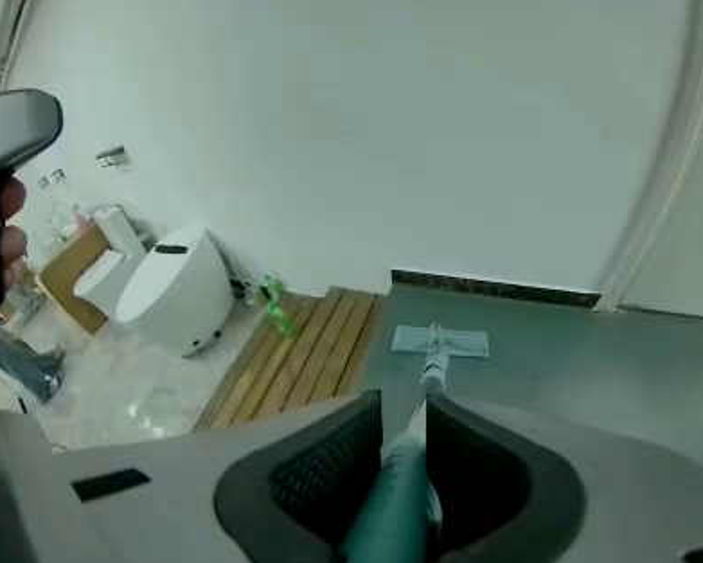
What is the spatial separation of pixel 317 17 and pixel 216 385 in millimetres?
1843

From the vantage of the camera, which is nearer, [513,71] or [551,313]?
[513,71]

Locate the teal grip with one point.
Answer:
[382, 553]

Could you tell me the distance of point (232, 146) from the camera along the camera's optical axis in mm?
1175

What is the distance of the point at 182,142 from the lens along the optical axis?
4.206 ft

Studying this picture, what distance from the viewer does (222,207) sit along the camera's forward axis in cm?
151.3

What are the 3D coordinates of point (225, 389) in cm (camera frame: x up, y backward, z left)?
(-57.8, -140.0, 68.2)

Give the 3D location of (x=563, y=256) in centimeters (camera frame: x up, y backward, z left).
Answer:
(9.2, -91.9, -87.8)

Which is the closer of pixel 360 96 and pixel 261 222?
pixel 360 96

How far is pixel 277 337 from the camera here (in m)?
1.58

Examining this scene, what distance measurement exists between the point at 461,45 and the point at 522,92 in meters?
0.23

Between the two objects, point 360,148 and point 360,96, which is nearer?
point 360,96

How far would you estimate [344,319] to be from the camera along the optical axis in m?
1.46

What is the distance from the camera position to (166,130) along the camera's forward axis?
1.26 metres

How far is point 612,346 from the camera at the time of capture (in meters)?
0.87

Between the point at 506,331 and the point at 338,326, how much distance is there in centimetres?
82.8

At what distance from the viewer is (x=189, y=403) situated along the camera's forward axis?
1489 millimetres

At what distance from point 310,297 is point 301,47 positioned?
4.454 feet
